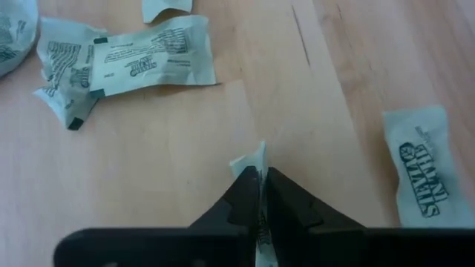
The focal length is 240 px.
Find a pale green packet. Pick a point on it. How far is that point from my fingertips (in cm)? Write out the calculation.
Where the fingertips would meet: at (262, 177), depth ~ 11.0 cm
Pale green packet: at (159, 55), depth ~ 11.1 cm
Ahead = object depth - fingertip depth = 11.1 - 11.0 = 0.1 cm
Right of the fingertips ~ -4.7 cm
Down from the fingertips ~ -5.6 cm
Total distance = sqrt(ahead**2 + right**2 + down**2) = sqrt(0.1**2 + (-4.7)**2 + (-5.6)**2) = 7.3 cm
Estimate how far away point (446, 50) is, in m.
0.119
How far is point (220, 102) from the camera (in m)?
0.117
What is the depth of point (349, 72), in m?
0.118
